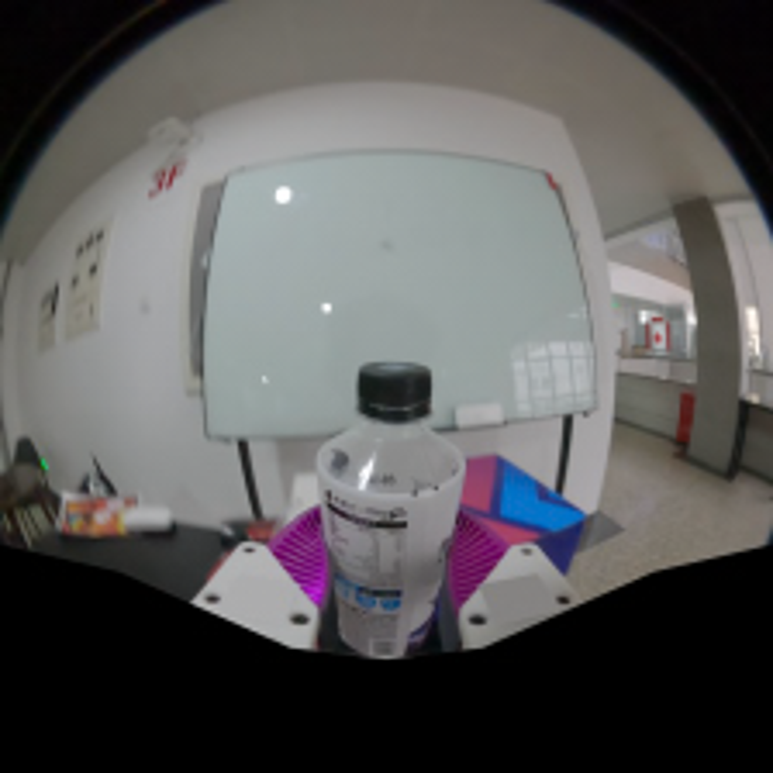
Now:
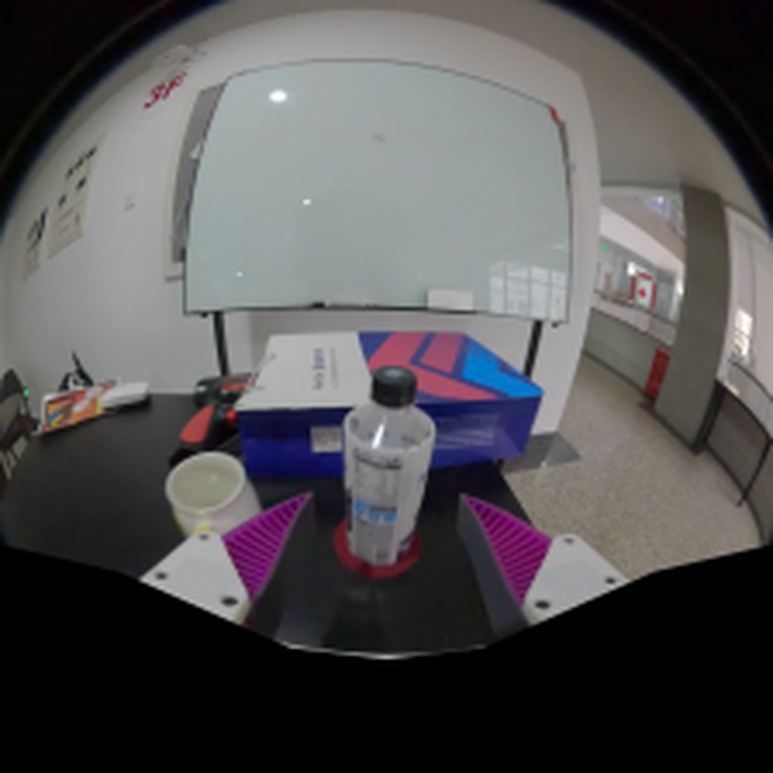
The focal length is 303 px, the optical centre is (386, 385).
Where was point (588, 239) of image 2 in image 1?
[603, 309]
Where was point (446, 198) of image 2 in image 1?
[462, 304]
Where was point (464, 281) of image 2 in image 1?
[490, 390]
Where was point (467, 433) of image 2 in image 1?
hidden
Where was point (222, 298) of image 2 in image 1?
[244, 425]
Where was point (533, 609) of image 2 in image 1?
on the gripper
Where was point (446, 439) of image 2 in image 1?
hidden
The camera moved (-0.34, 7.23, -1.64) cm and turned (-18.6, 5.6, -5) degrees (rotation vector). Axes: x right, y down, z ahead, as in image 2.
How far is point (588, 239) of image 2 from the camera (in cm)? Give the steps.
Same point in image 1: (603, 309)
Lens distortion: too large to triangulate
Depth by eye ≈ 118.3 cm
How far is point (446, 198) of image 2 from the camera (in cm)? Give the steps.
Same point in image 1: (462, 304)
Lens distortion: too large to triangulate
Depth by eye ≈ 71.5 cm
